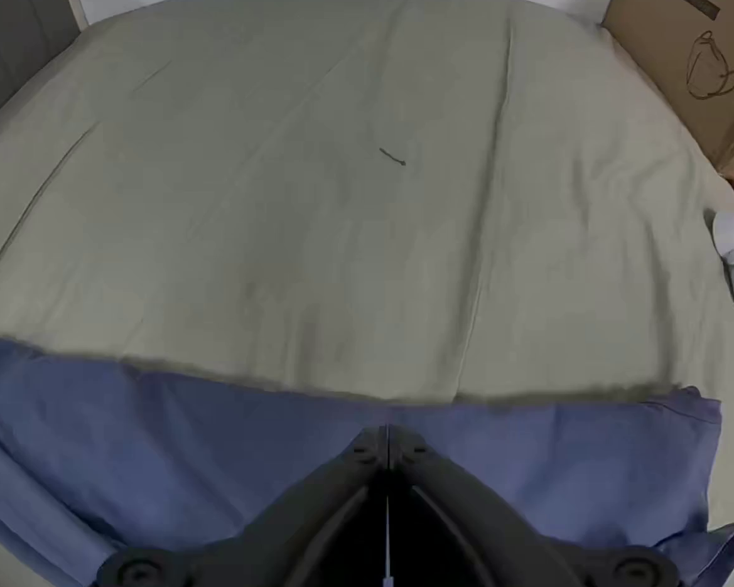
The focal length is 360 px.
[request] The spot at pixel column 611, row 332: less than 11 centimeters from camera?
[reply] no
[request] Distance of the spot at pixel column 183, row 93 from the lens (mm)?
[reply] 366 millimeters
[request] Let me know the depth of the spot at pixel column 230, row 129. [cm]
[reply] 32.4 centimeters
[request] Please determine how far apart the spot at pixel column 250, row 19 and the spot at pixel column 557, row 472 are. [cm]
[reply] 74.1 centimeters
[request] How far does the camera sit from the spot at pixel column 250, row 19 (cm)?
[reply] 48.8 centimeters
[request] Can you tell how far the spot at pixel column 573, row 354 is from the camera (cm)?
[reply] 21.7 centimeters
